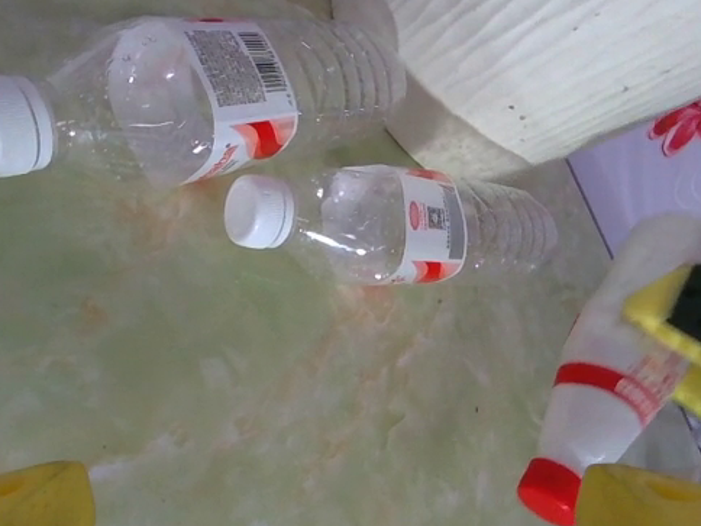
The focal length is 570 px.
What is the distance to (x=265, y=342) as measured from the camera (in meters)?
0.264

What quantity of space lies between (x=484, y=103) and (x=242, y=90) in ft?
0.593

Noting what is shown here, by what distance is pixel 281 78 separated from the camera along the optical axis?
24.6cm

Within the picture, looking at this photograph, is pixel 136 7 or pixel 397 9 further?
pixel 397 9

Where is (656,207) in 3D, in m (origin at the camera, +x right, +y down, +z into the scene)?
(0.337, -0.060, 0.639)

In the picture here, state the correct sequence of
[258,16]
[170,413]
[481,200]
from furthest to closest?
[258,16], [481,200], [170,413]

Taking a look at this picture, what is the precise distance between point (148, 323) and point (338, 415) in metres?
0.104

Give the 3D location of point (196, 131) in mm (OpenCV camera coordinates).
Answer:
(-58, -50, 214)

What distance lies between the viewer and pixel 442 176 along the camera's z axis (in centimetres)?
30.9

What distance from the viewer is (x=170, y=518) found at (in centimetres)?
20.3

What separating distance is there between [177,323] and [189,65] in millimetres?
103

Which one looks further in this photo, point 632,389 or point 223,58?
point 632,389

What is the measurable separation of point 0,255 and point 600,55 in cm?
30.4

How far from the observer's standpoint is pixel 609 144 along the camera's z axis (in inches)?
25.94

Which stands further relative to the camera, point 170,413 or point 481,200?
point 481,200

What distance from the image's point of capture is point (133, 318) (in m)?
0.223

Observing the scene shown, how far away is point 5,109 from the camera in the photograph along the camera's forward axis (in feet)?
0.567

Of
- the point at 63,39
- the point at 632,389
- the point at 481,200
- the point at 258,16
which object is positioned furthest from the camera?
the point at 258,16

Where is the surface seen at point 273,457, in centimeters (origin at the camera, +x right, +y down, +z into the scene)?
(-3.4, 8.4, 24.3)

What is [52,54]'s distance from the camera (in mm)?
242

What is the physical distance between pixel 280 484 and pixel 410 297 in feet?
0.494

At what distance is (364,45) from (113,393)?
21.7 cm

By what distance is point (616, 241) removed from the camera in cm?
67.1
